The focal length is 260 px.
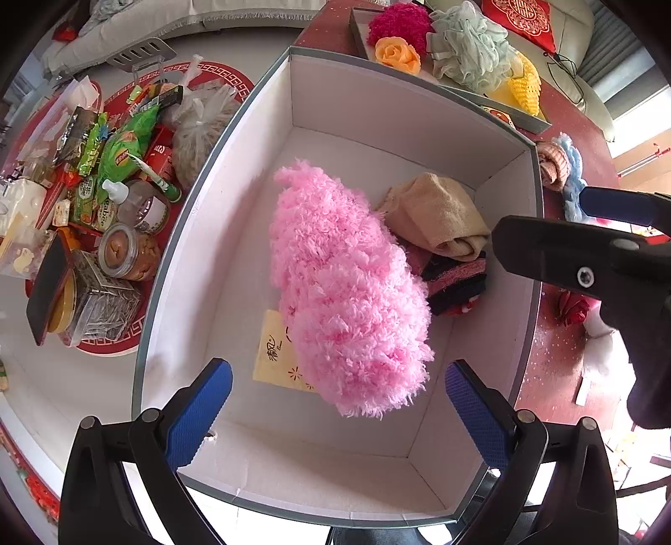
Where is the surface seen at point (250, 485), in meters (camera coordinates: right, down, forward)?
(-0.050, 0.114, 0.109)

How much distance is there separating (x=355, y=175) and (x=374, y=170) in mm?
20

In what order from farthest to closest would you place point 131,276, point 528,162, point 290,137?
point 131,276
point 290,137
point 528,162

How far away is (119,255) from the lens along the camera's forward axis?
0.931ft

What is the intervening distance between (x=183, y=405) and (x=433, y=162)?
0.263 metres

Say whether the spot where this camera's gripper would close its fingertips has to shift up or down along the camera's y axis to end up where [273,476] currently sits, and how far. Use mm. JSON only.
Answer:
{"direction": "down", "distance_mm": 85}

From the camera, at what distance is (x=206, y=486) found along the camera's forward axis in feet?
0.305

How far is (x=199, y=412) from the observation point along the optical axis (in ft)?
0.249

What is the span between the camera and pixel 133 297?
1.108 ft

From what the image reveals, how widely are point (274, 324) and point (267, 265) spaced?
53 mm

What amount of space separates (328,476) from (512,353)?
0.148m

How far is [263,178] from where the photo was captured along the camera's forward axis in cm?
20.6

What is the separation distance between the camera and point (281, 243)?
0.160 meters

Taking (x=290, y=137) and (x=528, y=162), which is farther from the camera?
(x=290, y=137)

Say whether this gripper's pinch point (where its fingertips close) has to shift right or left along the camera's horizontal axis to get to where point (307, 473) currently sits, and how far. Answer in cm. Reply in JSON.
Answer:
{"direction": "left", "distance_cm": 2.1}

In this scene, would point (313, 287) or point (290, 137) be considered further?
point (290, 137)

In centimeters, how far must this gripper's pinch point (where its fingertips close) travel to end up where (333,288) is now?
3.4

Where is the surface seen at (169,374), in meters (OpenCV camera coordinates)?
(-0.104, 0.054, 0.129)

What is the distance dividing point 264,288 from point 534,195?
0.728 feet

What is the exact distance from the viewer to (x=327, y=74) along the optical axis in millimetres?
147

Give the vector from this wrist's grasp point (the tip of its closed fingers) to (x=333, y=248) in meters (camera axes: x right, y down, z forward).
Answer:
(-0.002, -0.057, 0.018)

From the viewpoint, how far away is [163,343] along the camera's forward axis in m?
0.118

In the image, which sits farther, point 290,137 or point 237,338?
point 290,137

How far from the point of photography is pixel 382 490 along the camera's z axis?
0.443 ft

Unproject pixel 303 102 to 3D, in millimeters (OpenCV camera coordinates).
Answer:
(-30, -162, 184)

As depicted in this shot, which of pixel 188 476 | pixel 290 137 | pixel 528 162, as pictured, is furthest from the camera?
pixel 290 137

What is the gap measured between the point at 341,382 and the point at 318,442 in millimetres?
116
